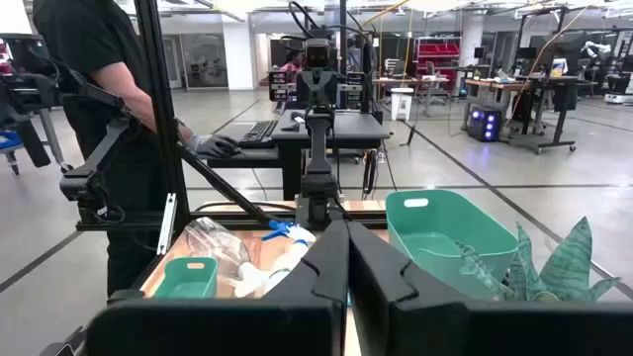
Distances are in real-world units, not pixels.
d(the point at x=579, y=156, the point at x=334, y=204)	459.5 centimeters
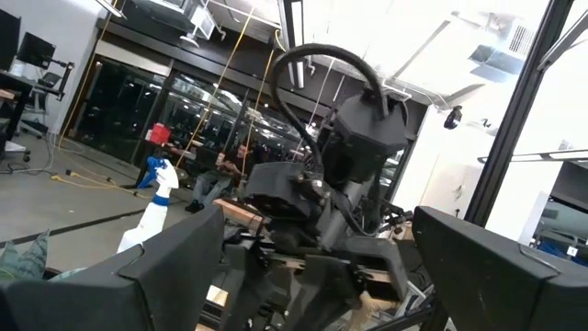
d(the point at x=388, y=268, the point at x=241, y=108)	490.6 centimeters
